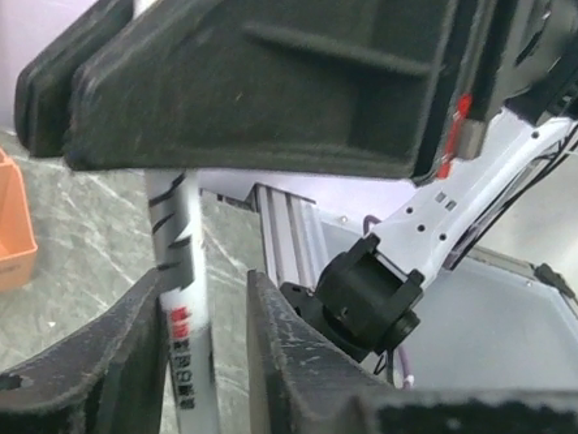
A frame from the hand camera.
Question: Determine whether point [387, 65] is located at a distance greater than 9 centimetres from the camera.
Answer: yes

Question: how far away is point [369, 176] from the camera in this shot
In centimeters, please. Reply in plain English.
Answer: It's 12.4 centimetres away.

Question: Give me the range from the camera to point [218, 72]. In centimeters, please. Reply in plain English.
Answer: I'd estimate 9.4 centimetres.

